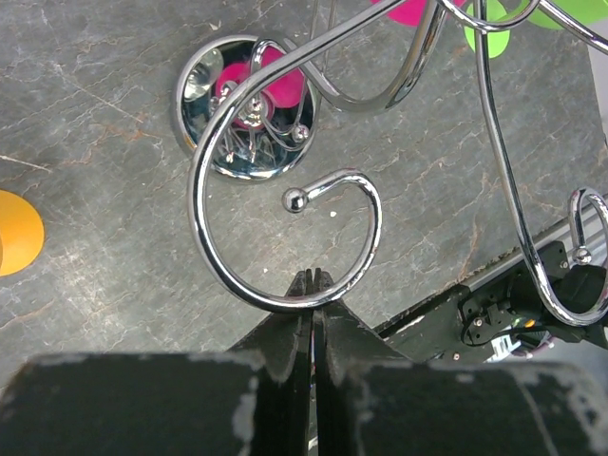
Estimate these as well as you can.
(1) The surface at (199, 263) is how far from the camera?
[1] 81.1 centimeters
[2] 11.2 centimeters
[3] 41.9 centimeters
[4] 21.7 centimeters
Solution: 3
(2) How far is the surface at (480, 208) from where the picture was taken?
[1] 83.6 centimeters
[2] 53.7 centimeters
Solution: 2
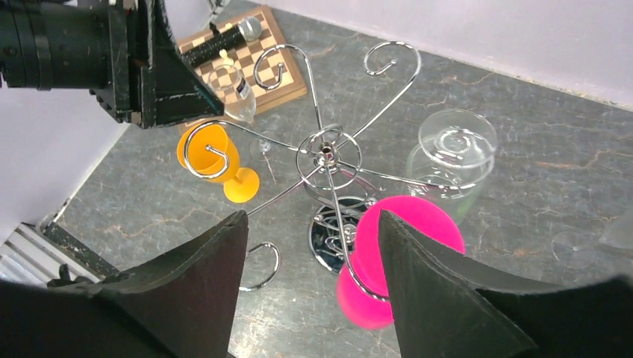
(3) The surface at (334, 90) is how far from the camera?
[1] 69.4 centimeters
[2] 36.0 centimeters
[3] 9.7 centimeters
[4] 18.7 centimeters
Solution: 1
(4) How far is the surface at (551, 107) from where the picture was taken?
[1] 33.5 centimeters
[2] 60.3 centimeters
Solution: 2
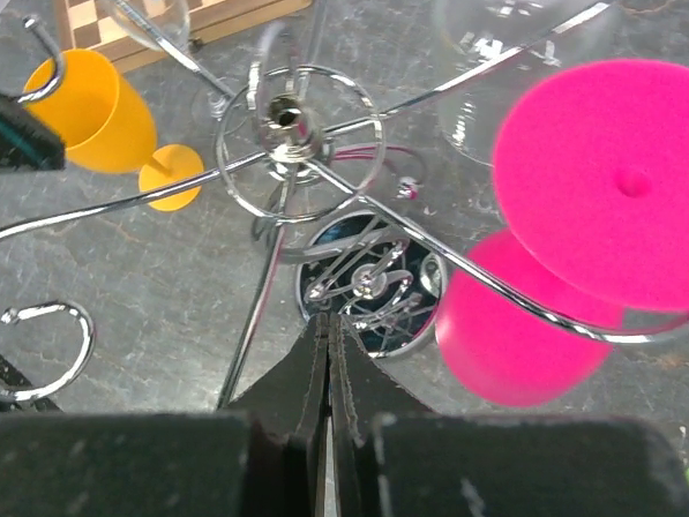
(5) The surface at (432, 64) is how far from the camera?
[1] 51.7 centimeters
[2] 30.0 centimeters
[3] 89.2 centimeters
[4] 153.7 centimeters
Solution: 1
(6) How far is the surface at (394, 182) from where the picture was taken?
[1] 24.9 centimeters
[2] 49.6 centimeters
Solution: 2
